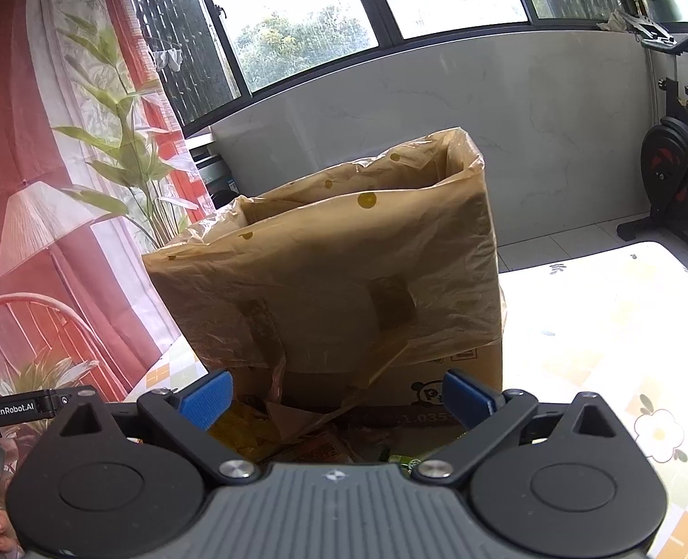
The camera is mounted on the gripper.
What's the camera depth reading for the spot at pixel (x=525, y=52)? Roughly is fine.
1066 mm, roughly.
What's the distance to the spot at pixel (x=415, y=277) from the camera position? Roughly is fine.
I'd say 212 mm.
Any idea how far the spot at pixel (x=81, y=208) is from the spot at pixel (x=388, y=303)? Roughly is fine.
About 619 mm, straight-line.
Is the spot at pixel (x=548, y=167) or is the spot at pixel (x=388, y=303) the farther one from the camera?
The spot at pixel (x=548, y=167) is the more distant one.
Which is farther away in this picture, the spot at pixel (x=287, y=402) or the spot at pixel (x=511, y=397)?
It would be the spot at pixel (x=287, y=402).
